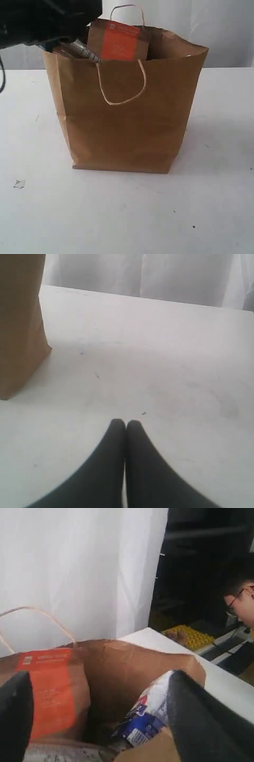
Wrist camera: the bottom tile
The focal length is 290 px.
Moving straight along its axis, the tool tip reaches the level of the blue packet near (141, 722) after 4.8 in.
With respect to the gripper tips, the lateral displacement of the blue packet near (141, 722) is 1.6 in to the right.
